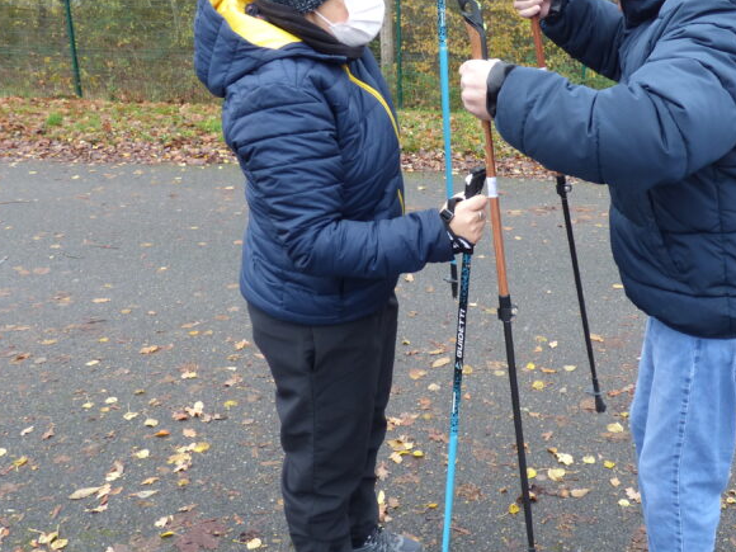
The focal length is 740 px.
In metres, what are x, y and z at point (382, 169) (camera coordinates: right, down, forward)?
(0.05, -0.31, 2.17)

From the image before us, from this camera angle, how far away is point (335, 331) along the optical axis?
224 cm

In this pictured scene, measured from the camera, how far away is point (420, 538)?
3.03 meters

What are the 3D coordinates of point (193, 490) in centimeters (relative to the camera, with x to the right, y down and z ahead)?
(-74, 94, 344)

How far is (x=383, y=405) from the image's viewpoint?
266 centimetres

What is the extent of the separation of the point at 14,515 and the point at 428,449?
5.78 ft

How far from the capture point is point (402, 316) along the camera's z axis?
16.4 ft

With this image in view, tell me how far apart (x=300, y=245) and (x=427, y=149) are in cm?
782

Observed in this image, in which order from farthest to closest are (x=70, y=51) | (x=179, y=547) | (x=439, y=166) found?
(x=70, y=51) → (x=439, y=166) → (x=179, y=547)

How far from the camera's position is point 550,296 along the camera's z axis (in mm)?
5158

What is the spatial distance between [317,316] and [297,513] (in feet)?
2.25

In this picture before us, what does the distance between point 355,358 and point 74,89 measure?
13.2m

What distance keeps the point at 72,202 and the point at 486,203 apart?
6538 mm

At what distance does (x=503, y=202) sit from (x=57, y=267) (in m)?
3.98

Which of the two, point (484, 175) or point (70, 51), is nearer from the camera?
point (484, 175)

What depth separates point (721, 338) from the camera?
1895mm

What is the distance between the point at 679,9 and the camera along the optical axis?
5.20 ft

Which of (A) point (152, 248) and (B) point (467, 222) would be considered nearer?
(B) point (467, 222)

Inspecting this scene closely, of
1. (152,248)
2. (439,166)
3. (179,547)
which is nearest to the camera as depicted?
(179,547)

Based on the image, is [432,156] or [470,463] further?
[432,156]

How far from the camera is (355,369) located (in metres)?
2.32

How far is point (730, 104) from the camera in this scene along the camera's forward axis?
1.47 meters

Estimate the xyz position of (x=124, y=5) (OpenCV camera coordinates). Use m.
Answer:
(-4.28, -4.86, 13.91)
